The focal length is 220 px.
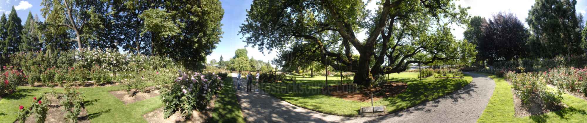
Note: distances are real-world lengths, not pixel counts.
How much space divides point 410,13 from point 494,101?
9.75m

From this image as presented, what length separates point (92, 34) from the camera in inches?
886

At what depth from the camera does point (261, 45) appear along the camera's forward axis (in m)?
16.3

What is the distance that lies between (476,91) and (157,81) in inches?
588

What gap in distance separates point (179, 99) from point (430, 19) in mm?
18674

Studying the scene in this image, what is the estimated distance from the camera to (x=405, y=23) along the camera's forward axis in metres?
17.9

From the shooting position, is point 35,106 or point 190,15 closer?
point 35,106

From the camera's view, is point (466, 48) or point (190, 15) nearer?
point (466, 48)

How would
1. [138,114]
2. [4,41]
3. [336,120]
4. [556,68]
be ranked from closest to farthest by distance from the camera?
[138,114] → [336,120] → [556,68] → [4,41]

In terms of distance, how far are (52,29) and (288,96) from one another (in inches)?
1100

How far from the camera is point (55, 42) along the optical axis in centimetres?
2589

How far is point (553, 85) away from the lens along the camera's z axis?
32.2 feet

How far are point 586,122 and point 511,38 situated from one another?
34006 millimetres

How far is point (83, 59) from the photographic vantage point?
14062mm

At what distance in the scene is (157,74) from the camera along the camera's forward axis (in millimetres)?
10492

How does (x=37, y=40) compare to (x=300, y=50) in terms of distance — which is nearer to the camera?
(x=300, y=50)

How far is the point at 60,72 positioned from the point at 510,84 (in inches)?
854

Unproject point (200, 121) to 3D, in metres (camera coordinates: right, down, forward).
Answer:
(-2.93, 1.89, 6.90)

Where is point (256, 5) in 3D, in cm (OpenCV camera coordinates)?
(-232, -354, 1398)

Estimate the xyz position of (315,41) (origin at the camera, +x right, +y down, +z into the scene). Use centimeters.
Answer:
(166, -147, 1634)

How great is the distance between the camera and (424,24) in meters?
17.7

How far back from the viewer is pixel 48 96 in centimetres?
731

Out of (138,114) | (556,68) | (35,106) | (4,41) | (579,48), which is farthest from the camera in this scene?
(4,41)
